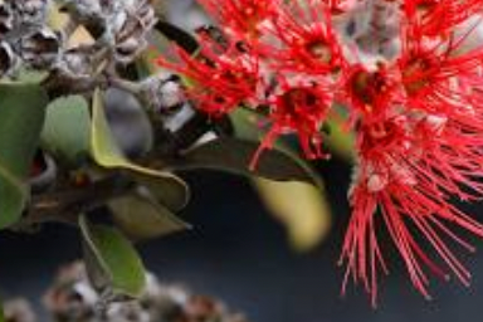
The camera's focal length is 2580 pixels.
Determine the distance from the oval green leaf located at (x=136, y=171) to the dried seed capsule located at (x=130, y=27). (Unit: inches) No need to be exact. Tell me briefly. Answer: About 1 inch, straight-line.
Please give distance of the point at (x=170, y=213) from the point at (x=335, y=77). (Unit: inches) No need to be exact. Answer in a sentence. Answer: I'd say 2 inches.
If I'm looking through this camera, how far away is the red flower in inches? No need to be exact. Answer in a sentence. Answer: I'd say 15 inches.
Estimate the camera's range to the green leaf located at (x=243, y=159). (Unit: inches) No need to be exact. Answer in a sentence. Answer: It's 16 inches away.
